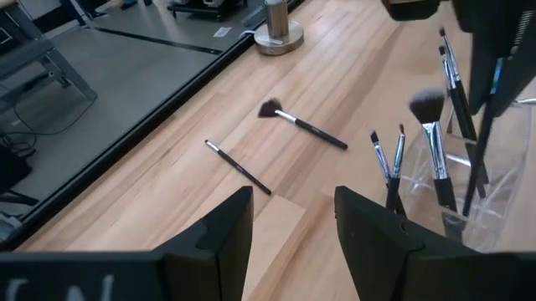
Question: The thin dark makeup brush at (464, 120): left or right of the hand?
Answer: I'm going with right.

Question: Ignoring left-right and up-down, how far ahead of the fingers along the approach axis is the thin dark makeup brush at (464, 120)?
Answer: Approximately 0.15 meters.

